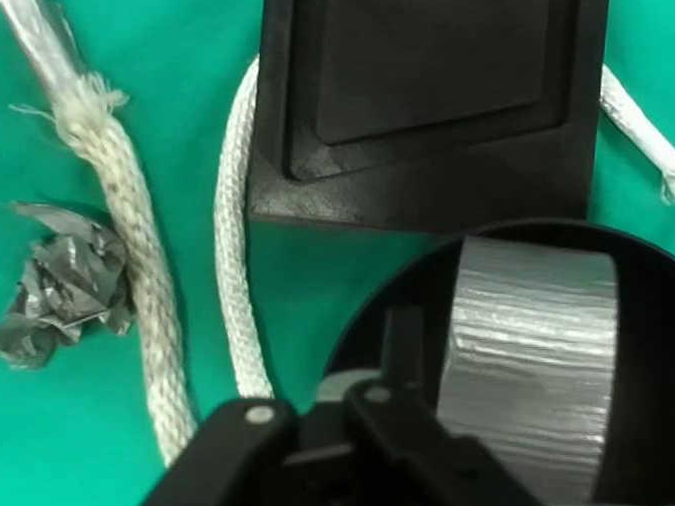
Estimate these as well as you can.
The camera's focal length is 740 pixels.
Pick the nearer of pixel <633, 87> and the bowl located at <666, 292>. the bowl located at <666, 292>
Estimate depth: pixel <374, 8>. 31.2 cm
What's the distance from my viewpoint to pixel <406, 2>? 31.0 cm
